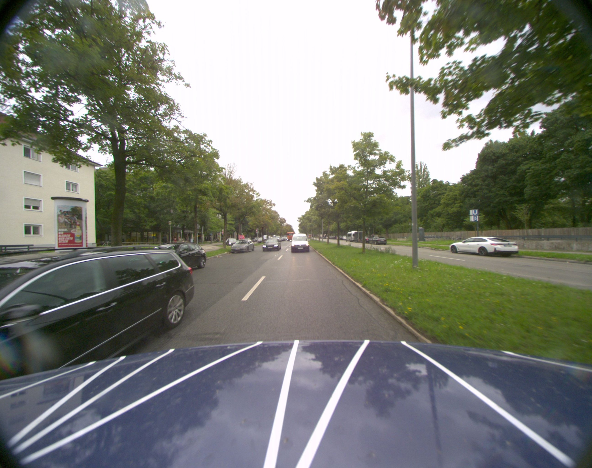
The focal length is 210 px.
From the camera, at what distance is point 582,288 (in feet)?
20.1

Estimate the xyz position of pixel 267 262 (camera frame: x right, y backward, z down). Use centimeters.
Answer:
(-190, -1341, 171)

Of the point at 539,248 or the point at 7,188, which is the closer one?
the point at 539,248

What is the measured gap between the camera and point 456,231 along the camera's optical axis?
44265mm

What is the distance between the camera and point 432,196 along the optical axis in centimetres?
6068

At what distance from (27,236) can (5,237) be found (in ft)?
5.76

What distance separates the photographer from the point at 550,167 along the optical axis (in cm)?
2774

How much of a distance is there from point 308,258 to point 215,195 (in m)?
8.77

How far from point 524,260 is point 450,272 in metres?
10.8

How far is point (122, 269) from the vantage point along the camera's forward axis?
2914 mm

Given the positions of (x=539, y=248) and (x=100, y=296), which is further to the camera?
(x=539, y=248)

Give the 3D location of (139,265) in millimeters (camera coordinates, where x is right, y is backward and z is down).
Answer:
(-2464, -3243, 462)

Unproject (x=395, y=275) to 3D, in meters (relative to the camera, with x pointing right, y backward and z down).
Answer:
(3.14, -6.67, 1.24)

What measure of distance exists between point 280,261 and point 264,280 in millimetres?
5981

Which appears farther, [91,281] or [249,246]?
[249,246]

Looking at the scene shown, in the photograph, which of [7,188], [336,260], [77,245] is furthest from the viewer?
[7,188]

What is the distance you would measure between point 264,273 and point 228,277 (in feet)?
5.08

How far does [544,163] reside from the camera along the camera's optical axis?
94.6ft

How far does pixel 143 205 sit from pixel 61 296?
4353 centimetres

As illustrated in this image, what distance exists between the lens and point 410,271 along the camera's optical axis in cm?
704

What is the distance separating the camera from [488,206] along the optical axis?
38.9m

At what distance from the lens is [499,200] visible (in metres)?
36.8

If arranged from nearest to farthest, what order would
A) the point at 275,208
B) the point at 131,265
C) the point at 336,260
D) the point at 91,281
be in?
1. the point at 91,281
2. the point at 131,265
3. the point at 336,260
4. the point at 275,208
